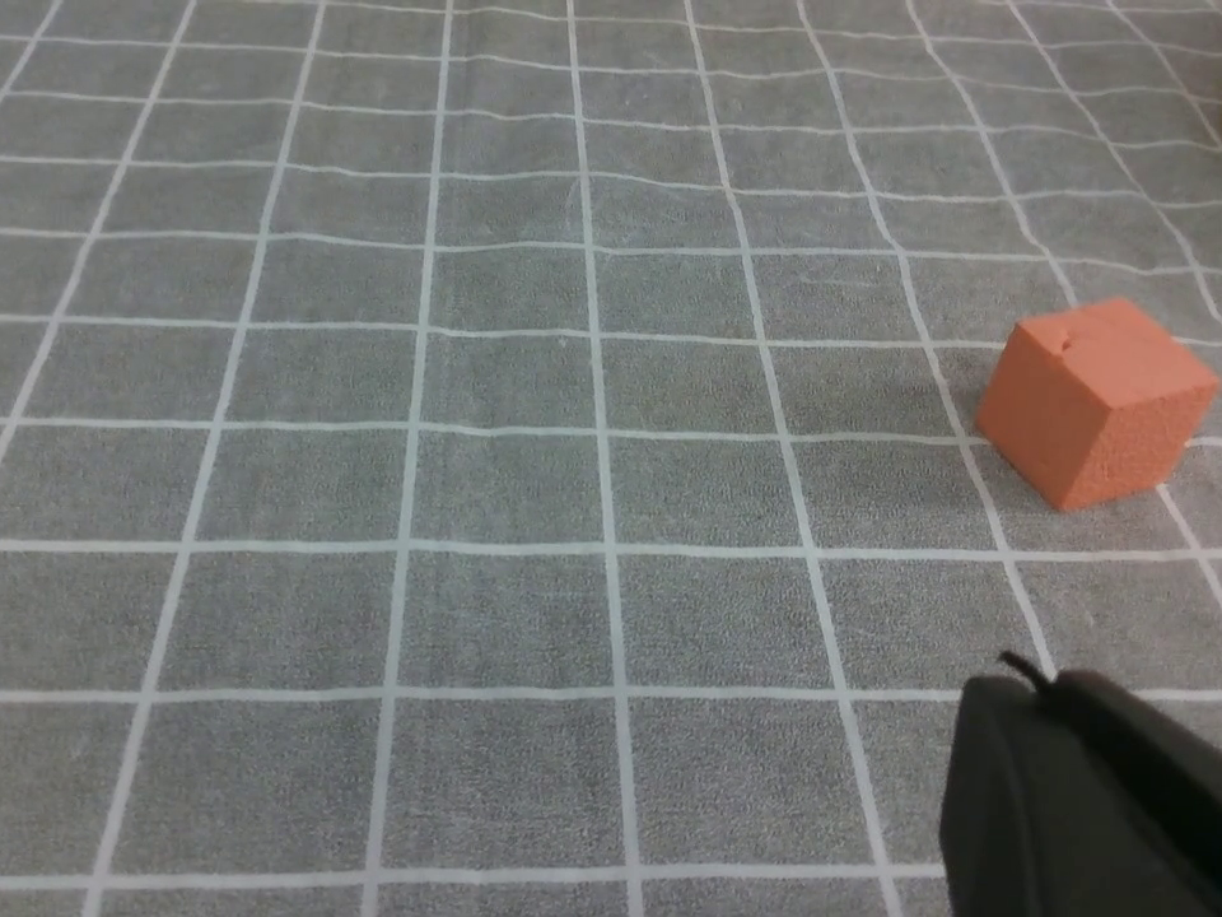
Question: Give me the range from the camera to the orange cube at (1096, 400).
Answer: The depth is 27 cm.

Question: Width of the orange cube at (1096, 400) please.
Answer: I'd estimate 6 cm.

